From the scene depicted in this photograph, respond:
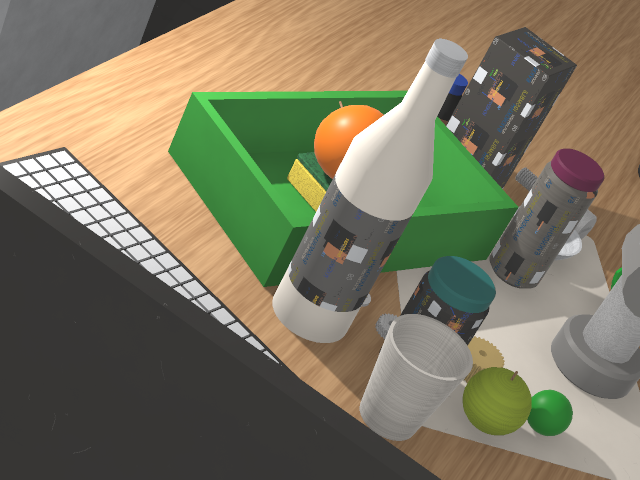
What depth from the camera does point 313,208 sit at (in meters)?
1.369

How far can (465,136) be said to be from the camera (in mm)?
1465

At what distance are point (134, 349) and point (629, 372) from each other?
609 millimetres

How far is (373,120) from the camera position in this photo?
1319 millimetres

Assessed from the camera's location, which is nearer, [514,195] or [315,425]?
[315,425]

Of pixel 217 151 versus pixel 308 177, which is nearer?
pixel 217 151

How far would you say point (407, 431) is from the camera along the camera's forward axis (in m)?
1.147

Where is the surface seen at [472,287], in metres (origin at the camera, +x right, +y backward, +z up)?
(0.133, -1.162, -0.041)

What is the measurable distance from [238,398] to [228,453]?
4.6 cm

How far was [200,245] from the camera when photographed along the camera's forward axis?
1257 mm

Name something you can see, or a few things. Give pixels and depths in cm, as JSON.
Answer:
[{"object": "bottle", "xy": [367, 207], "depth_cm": 112.6}, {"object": "box", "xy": [509, 100], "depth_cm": 142.0}]

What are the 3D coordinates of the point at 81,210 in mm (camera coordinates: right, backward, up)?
(-215, -1204, 27)

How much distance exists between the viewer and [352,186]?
3.694 ft

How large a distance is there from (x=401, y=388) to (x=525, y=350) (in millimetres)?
263

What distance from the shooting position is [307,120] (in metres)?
1.418

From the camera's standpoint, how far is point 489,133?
1.446 meters

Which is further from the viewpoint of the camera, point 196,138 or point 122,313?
point 196,138

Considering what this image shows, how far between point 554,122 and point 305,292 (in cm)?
68.5
